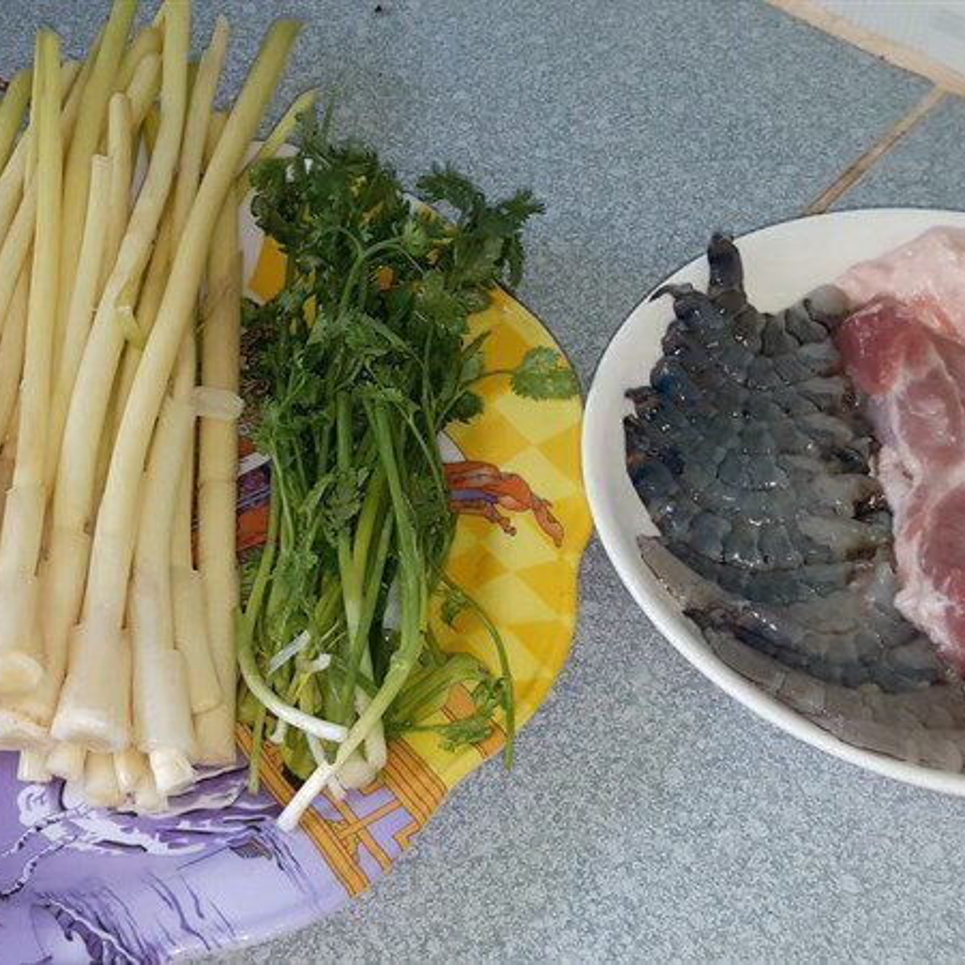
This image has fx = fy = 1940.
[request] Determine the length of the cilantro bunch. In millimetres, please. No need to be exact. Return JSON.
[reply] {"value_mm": 200}
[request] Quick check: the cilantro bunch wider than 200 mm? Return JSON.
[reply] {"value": false}
